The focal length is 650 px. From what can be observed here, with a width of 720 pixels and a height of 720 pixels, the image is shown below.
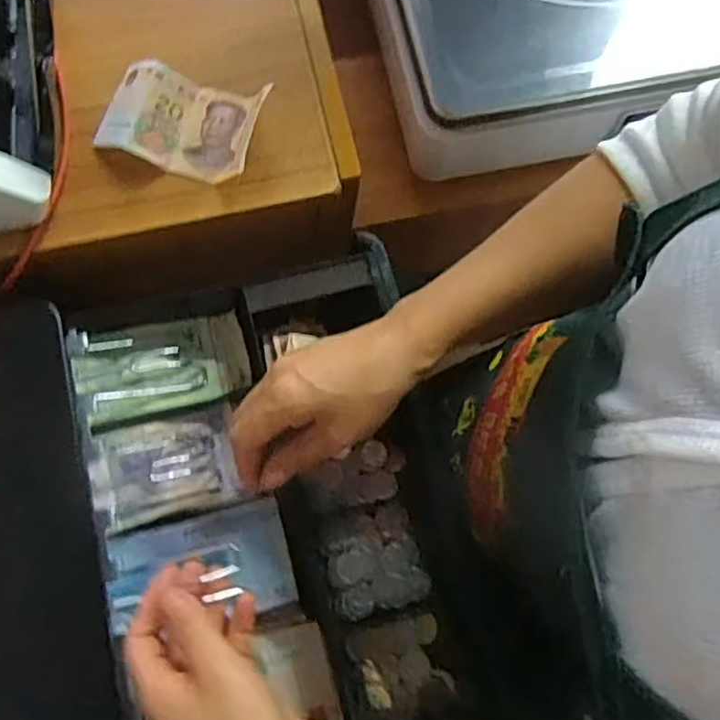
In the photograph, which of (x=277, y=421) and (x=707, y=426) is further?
(x=277, y=421)

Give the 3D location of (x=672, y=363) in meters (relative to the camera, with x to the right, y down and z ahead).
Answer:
(0.099, 0.000, 0.222)

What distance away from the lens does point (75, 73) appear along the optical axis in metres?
0.443

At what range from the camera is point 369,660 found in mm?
441

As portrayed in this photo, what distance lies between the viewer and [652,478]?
0.224 meters

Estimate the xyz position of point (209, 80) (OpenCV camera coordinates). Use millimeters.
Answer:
(-111, -206, 449)

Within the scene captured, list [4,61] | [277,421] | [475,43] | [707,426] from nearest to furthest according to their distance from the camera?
[707,426] → [277,421] → [4,61] → [475,43]

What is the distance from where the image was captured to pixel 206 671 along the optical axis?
31.7 centimetres

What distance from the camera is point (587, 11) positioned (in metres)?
0.478

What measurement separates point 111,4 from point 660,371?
469 millimetres

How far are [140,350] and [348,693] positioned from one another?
0.850 ft

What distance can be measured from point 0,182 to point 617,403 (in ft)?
1.163

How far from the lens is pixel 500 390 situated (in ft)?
1.660

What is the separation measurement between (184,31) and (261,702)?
43.6 cm

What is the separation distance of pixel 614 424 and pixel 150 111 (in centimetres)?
35.7

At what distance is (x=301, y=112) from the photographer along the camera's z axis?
0.446 meters

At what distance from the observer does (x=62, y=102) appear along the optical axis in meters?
0.438

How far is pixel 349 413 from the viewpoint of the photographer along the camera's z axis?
365 millimetres

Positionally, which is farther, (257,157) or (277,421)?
(257,157)

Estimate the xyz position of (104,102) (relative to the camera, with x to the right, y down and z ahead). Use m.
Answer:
(-0.189, -0.191, 0.445)

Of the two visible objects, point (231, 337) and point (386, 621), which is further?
point (231, 337)

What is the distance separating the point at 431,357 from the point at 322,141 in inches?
7.14

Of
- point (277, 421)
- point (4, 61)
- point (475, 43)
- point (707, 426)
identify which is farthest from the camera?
point (475, 43)
